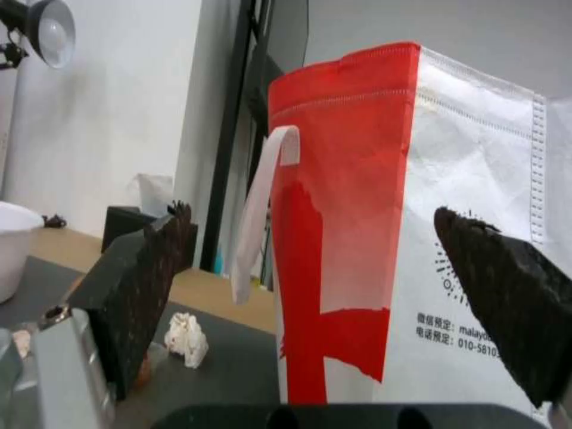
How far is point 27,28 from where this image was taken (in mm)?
688

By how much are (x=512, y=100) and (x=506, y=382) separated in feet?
0.458

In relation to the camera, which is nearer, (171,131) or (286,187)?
(286,187)

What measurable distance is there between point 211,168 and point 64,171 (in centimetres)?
46.3

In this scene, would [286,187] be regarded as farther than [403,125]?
Yes

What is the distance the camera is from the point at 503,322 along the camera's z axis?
0.282 feet

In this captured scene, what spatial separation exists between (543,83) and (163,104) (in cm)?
298.6

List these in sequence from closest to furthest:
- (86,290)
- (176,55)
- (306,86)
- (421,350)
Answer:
(86,290) → (421,350) → (306,86) → (176,55)

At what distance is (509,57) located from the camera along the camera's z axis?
238.8 cm

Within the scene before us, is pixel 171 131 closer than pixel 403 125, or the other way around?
pixel 403 125

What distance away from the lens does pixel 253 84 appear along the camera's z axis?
2.645ft

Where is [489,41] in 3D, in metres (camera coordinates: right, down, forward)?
(1.674, -1.074, 2.379)

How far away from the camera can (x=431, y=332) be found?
17.0 centimetres

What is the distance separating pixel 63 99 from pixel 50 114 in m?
0.054

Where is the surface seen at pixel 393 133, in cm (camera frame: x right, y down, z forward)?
(6.9, -3.9, 18.7)

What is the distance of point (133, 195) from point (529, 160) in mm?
929

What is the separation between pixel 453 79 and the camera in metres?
0.192

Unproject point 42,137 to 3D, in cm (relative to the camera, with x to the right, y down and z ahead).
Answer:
(-76.6, -17.9, 89.6)

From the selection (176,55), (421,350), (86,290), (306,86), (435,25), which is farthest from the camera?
(435,25)

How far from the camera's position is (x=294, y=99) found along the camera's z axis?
0.244 m

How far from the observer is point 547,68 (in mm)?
2366

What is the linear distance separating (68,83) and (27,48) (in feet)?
0.469

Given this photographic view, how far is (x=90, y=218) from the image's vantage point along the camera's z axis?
0.886 m
